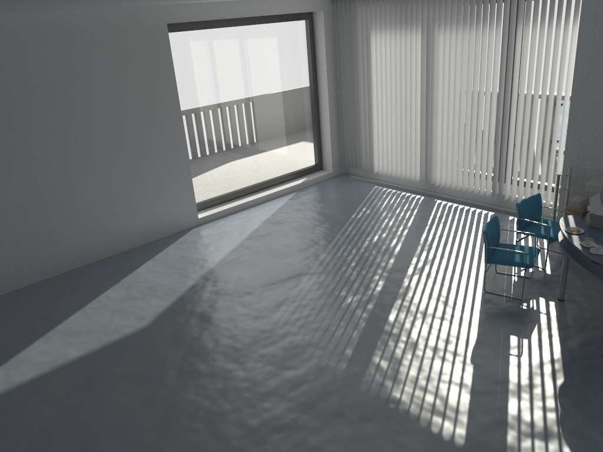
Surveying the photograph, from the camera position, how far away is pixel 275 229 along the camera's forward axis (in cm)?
781

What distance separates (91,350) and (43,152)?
2708 mm

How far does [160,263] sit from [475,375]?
14.1ft

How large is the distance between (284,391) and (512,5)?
5676 millimetres

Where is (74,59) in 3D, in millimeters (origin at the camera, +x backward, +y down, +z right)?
(-6434, -2050, -2797)

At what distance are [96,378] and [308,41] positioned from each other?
266 inches

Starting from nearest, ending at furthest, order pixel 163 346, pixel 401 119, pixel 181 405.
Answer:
pixel 181 405 → pixel 163 346 → pixel 401 119

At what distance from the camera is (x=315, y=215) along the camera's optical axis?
8.20 m

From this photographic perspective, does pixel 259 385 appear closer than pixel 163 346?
Yes

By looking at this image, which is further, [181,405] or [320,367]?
[320,367]

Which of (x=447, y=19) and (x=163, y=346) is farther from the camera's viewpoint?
(x=447, y=19)

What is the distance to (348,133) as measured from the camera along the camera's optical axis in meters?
9.65

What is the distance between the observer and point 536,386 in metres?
4.24

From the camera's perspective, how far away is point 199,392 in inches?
177

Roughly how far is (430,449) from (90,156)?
5.44 m

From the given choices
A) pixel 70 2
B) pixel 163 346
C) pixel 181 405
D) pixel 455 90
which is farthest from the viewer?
pixel 455 90

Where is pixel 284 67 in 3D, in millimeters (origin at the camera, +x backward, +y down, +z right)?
(-9066, -2745, -291)

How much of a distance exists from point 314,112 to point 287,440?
22.5ft

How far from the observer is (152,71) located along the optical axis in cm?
714

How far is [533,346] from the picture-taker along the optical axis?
473cm

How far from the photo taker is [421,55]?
8.02 metres

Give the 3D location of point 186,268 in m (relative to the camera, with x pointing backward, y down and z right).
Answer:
(-6.78, 0.55, -1.50)

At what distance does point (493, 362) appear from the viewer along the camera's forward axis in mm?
4565
